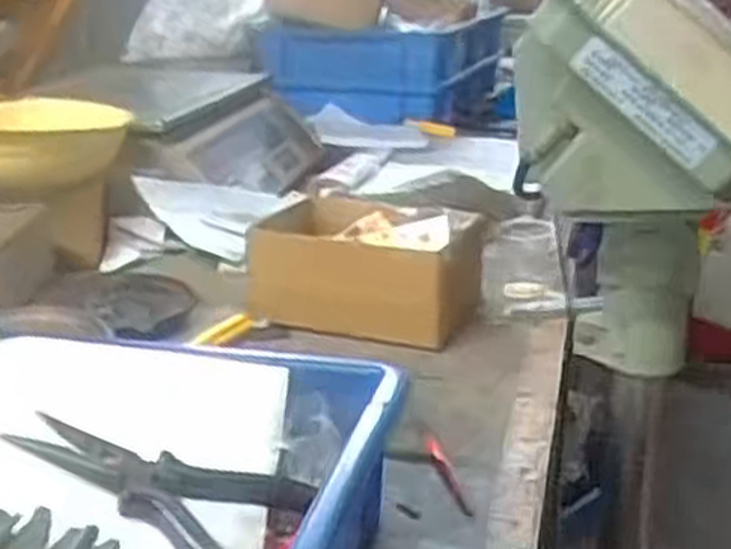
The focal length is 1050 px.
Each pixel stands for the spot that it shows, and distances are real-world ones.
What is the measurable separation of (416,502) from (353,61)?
88.2 cm

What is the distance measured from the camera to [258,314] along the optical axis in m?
0.752

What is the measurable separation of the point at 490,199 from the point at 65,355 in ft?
1.247

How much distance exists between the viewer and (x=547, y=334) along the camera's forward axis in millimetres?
740

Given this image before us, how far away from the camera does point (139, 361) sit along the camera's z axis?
507mm

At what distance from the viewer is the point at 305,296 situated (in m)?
0.725

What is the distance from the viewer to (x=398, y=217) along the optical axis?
31.20 inches

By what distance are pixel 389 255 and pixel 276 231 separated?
0.086 m

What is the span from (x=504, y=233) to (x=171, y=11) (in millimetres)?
679

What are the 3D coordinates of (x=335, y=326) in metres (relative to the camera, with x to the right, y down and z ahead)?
(-0.021, 0.036, 0.733)

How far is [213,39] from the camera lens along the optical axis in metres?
1.334

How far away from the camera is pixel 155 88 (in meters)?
1.228

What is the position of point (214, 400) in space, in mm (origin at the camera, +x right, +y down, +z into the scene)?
(-72, 60, 502)

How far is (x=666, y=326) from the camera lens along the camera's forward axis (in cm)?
62.1

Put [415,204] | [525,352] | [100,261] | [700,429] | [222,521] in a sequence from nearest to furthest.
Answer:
[222,521] < [525,352] < [415,204] < [100,261] < [700,429]

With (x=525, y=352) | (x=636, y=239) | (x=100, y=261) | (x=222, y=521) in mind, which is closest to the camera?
(x=222, y=521)

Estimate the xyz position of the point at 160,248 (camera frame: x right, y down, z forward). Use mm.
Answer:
(-172, -22, 877)

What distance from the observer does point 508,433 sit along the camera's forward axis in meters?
0.606

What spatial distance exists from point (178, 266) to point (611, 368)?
1.240 ft

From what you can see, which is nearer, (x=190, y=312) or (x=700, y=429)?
(x=190, y=312)

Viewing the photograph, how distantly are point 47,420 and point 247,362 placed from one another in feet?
0.317

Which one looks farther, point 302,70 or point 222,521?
point 302,70

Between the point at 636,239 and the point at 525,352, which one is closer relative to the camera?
the point at 636,239
